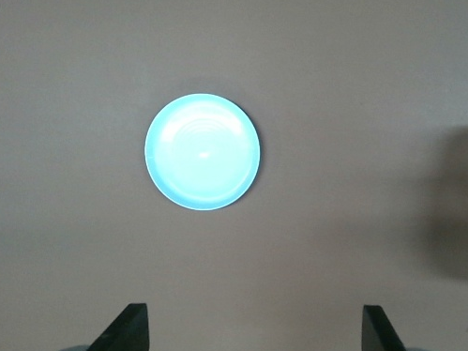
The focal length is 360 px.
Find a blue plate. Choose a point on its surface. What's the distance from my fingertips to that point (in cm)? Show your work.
Where the fingertips would meet: at (254, 325), depth ~ 16.4 cm
Blue plate: at (203, 146), depth ~ 58.7 cm
Forward = object depth - fingertip depth = 58.7 - 16.4 = 42.3 cm
Right of the fingertips ~ -11.0 cm
Down from the fingertips ~ -12.9 cm
Distance = sqrt(forward**2 + right**2 + down**2) = sqrt(42.3**2 + (-11.0)**2 + (-12.9)**2) = 45.6 cm
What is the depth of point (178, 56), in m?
0.58
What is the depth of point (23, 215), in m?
0.62
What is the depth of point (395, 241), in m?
0.60
